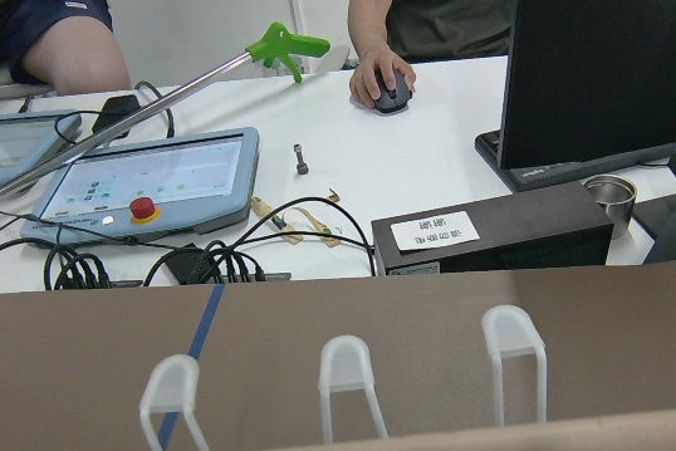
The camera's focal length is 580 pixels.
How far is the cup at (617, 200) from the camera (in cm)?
66.4
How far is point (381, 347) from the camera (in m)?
0.433
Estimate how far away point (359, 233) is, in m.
0.654
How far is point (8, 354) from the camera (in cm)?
47.2
